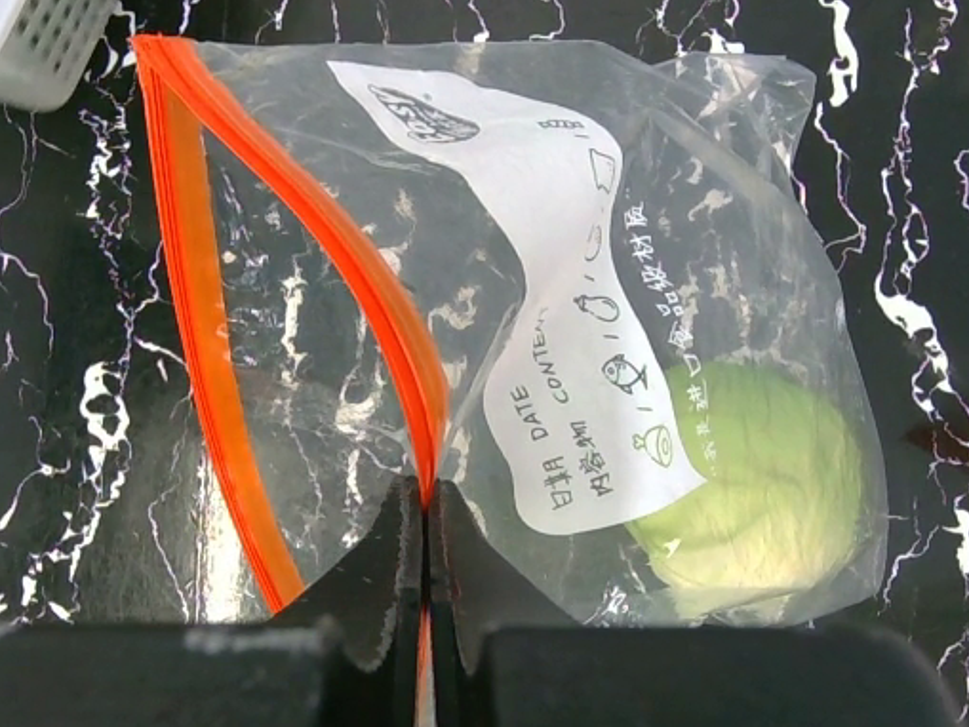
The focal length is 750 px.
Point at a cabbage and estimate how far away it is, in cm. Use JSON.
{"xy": [762, 533], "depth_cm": 33.4}
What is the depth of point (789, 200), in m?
0.352
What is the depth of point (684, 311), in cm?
34.6
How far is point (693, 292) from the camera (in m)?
0.347
